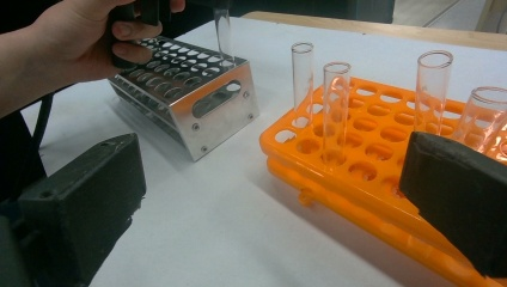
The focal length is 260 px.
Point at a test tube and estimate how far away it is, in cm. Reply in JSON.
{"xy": [301, 49], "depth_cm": 17.7}
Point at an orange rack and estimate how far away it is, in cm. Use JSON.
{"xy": [354, 188], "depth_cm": 16.5}
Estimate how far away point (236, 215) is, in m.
0.224
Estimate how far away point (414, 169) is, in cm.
8.1
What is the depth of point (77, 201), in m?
0.056
